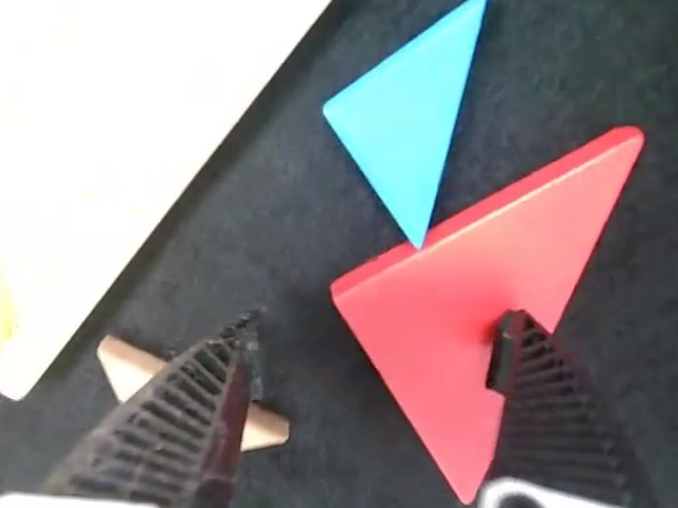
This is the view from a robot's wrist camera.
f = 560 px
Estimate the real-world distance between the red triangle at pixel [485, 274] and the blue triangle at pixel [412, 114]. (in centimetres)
roughly 3.9 cm
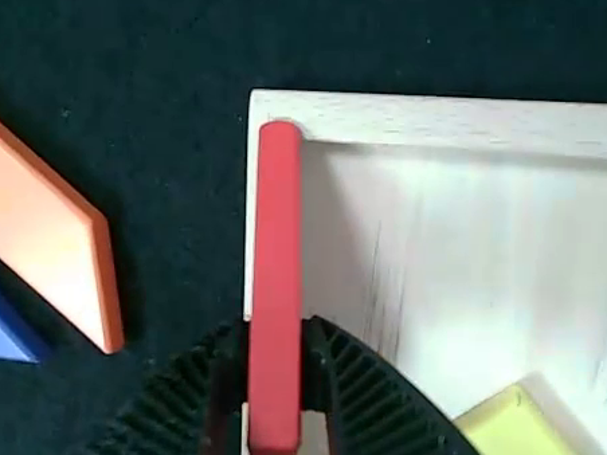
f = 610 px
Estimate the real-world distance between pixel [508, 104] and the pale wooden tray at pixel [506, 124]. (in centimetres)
roughly 0.4 cm
